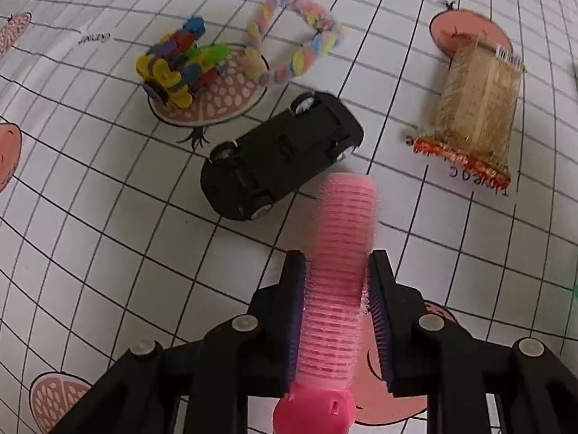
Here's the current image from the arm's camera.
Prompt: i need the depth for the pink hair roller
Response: 0.096 metres

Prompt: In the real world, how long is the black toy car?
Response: 0.074 metres

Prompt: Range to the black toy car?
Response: 0.137 metres

